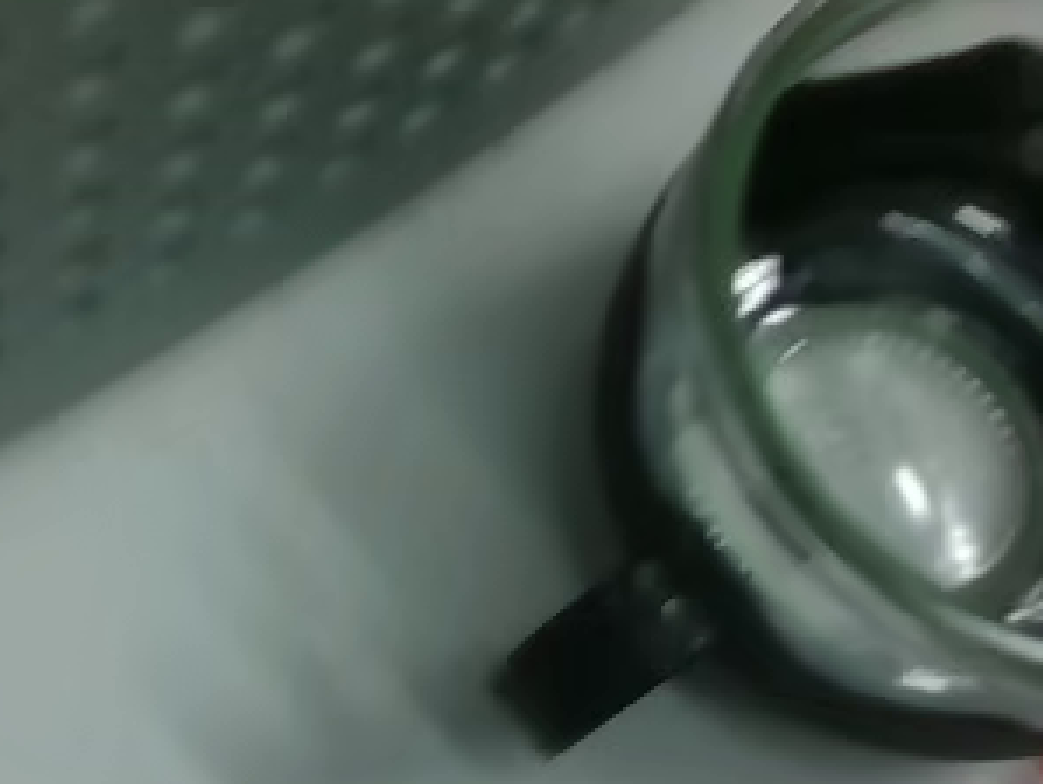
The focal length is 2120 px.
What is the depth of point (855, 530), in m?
0.191
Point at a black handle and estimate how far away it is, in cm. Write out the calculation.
Location: (631, 631)
Edge pixels: (568, 610), (631, 699)
Apparent size = √((631 - 568)² + (699 - 610)²) = 109 px
Actual size ≈ 1.1 cm
Distance from the camera = focal length × actual size / apparent size = 2120 × 1.1 / 109 = 21.4 cm
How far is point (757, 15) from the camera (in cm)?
25.9
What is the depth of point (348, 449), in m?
0.238
